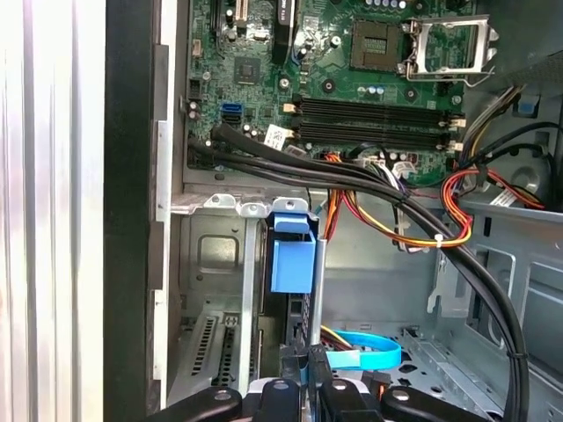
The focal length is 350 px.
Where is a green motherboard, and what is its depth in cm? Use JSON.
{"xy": [255, 79], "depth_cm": 29.5}
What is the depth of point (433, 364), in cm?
28.2
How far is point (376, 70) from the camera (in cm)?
30.3
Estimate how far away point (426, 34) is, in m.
0.298
